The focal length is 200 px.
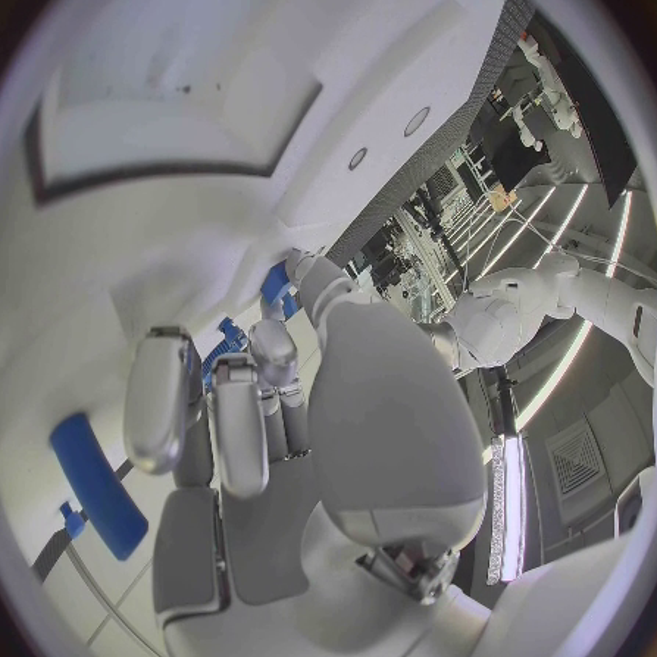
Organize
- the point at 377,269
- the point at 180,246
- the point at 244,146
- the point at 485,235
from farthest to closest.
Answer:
the point at 485,235
the point at 377,269
the point at 180,246
the point at 244,146

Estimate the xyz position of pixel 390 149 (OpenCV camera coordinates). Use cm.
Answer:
(3.9, -8.9, 10.1)

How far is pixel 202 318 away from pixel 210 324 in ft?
0.057

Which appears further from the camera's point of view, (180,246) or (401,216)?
(401,216)

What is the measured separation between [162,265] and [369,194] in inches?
6.63

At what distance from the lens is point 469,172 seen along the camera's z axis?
251.1 centimetres

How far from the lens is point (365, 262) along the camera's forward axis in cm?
169.3

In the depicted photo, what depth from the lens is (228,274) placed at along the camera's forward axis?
0.302ft

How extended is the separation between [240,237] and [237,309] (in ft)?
0.235

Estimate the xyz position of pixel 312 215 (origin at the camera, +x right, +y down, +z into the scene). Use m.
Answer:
(-0.009, -0.050, 0.104)

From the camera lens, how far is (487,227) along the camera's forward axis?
8.969 ft

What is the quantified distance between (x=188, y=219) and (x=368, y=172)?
0.351 feet

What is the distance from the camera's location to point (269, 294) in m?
0.138

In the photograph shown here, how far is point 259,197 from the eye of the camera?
2.65 inches

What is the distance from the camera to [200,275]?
0.073 meters

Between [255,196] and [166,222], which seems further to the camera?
[255,196]

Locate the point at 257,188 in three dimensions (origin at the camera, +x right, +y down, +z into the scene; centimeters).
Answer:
(-2.5, -4.1, 6.3)

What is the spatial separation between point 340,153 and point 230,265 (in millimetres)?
65

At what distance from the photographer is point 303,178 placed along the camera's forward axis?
7.5 centimetres

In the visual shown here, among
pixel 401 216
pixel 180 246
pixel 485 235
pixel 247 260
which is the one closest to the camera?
pixel 180 246

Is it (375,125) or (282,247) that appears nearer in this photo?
(375,125)

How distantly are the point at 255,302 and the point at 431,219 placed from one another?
0.626m

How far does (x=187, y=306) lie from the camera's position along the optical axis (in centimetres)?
8.0
